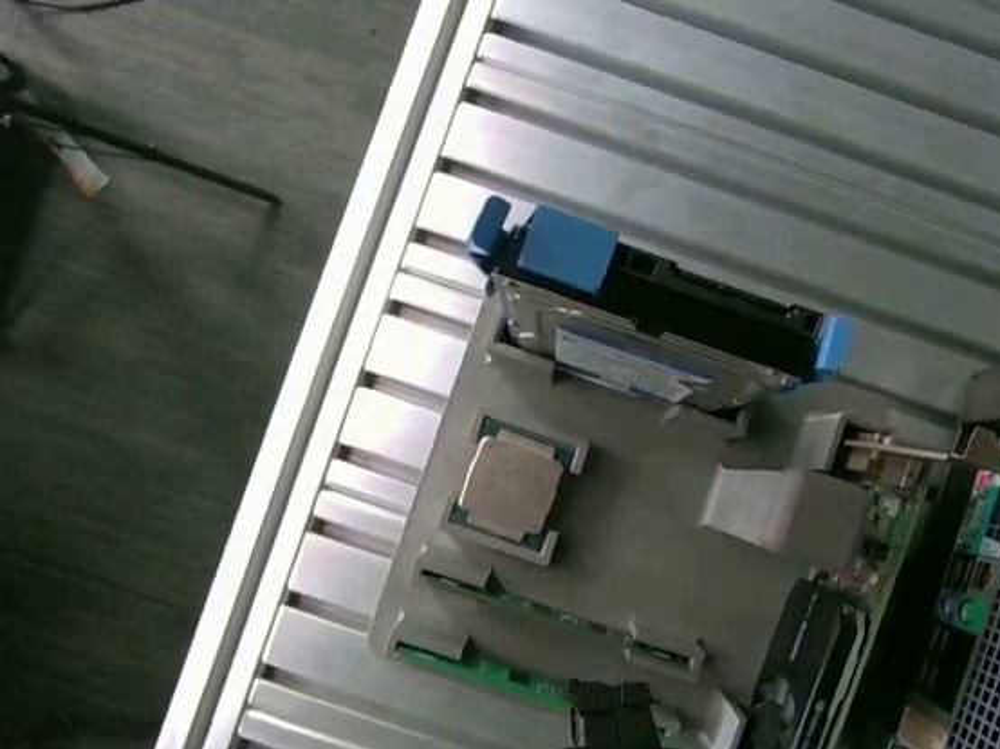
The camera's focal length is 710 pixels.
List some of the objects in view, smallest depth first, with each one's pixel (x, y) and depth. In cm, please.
green RAM stick: [495, 594]; 34.0 cm
green RAM stick: [484, 672]; 34.1 cm

